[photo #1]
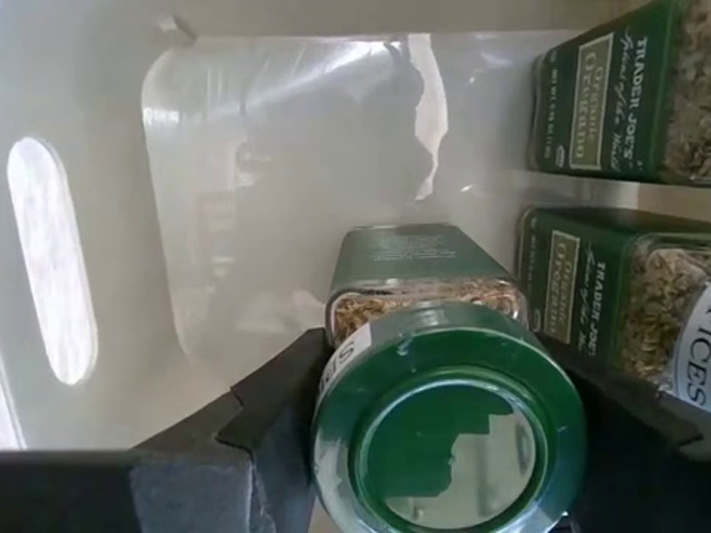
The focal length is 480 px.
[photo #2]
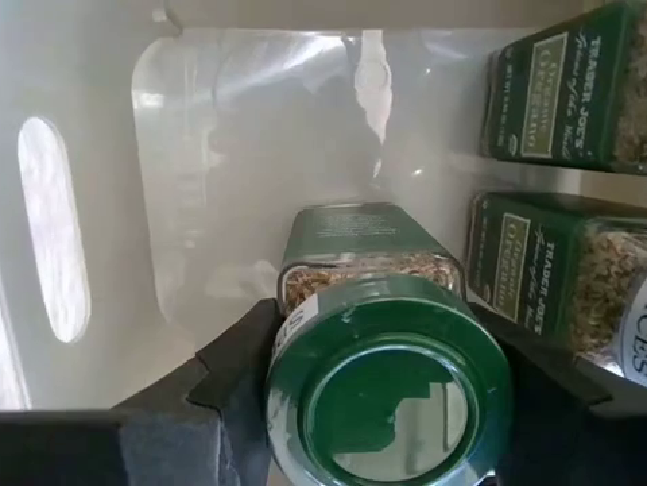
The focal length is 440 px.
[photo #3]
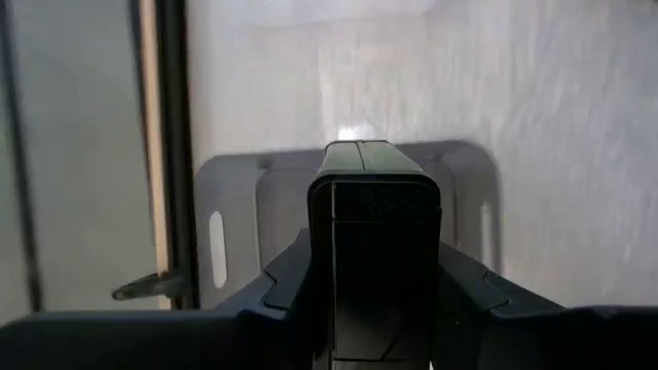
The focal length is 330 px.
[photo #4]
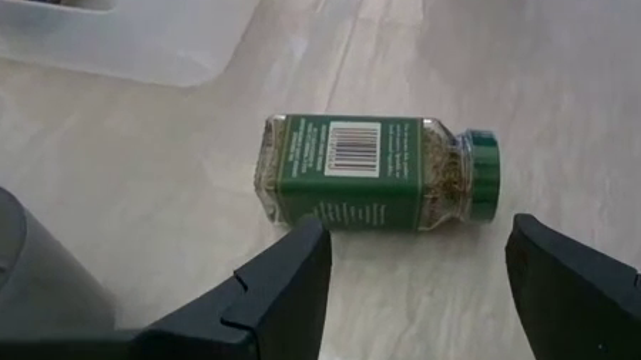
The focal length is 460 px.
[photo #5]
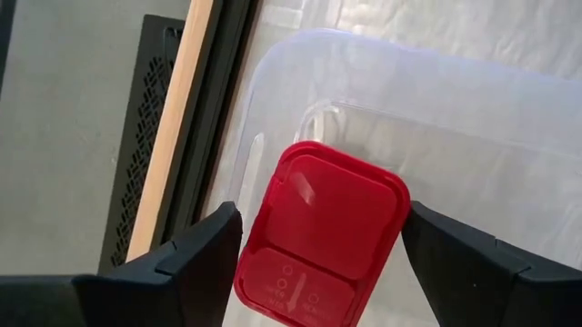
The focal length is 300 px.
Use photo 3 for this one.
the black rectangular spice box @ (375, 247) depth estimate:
7.5 cm
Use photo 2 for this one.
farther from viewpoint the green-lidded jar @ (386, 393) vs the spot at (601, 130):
The spot at (601, 130)
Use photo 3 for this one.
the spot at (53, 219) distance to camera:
37.2 cm
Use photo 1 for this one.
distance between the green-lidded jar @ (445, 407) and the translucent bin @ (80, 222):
10.4 cm
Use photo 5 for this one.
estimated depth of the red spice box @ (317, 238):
9.2 cm
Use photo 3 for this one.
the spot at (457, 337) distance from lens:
6.9 cm
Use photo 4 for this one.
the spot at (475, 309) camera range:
20.6 cm
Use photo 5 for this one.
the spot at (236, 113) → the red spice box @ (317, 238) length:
11.1 cm
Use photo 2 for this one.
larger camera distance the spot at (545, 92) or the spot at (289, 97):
The spot at (289, 97)
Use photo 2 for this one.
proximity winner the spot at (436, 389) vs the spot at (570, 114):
The spot at (436, 389)
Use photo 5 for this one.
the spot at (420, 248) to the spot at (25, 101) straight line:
29.7 cm
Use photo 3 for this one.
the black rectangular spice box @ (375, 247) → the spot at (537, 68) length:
26.0 cm
